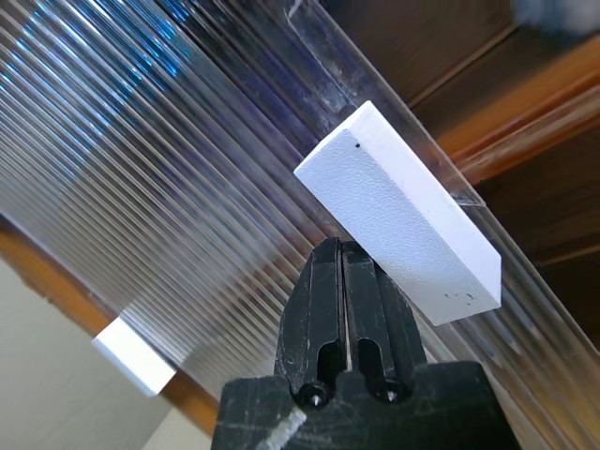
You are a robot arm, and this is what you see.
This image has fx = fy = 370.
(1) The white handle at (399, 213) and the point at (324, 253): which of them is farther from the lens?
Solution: The point at (324, 253).
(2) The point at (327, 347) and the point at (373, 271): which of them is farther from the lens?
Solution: The point at (373, 271).
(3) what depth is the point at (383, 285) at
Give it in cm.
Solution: 9.0 cm.
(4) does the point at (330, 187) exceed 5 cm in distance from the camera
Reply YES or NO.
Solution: YES.
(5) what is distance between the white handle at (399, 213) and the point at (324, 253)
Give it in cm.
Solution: 2.8 cm.
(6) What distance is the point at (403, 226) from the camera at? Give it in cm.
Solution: 8.5 cm.
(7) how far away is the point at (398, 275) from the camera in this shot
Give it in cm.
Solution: 9.3 cm.
